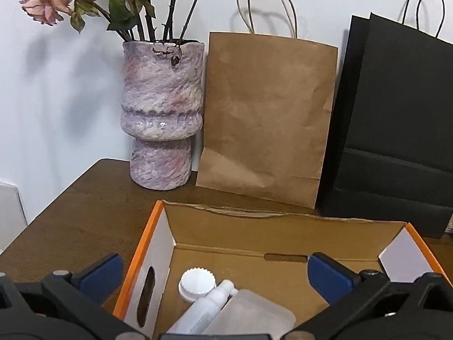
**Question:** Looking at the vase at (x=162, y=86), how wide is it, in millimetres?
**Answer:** About 127 mm

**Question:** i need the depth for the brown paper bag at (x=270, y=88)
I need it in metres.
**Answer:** About 0.422 m

